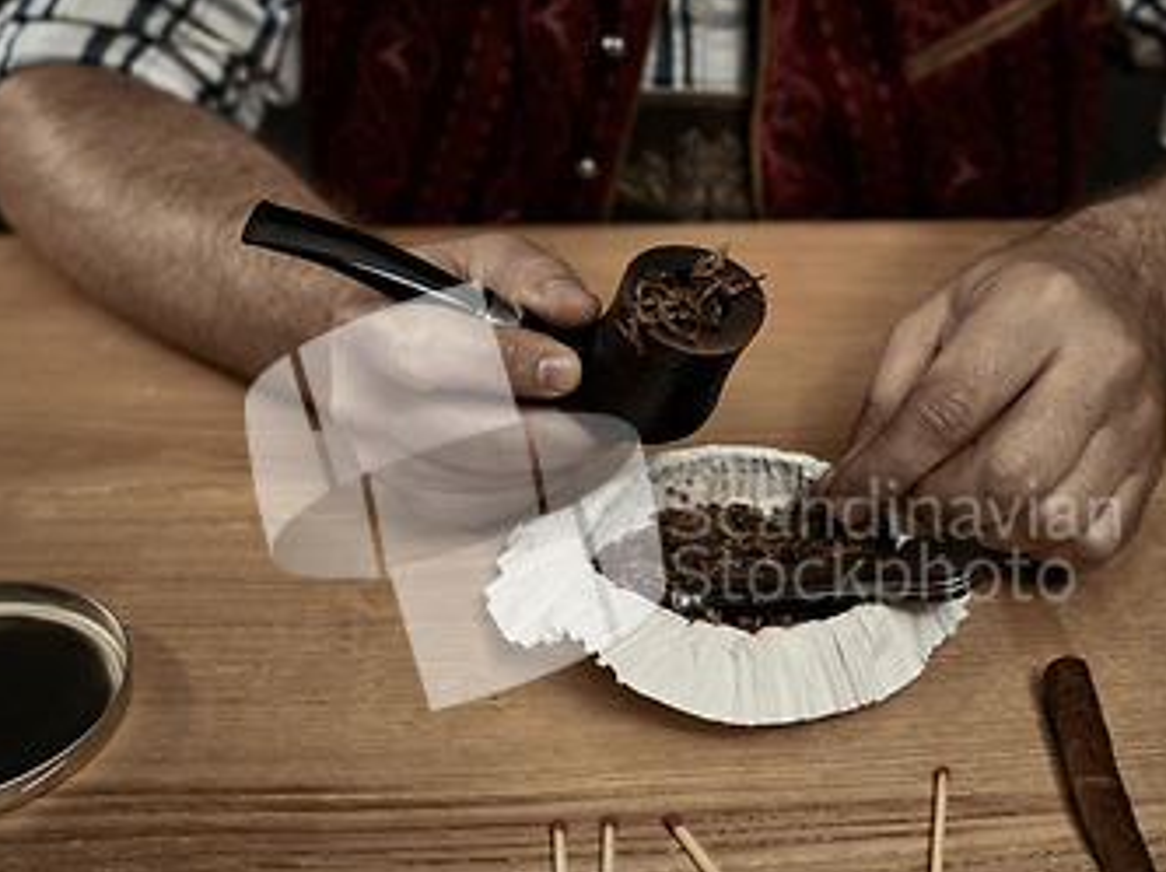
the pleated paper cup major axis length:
11 centimeters
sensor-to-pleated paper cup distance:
37 centimeters
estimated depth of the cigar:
36 centimeters
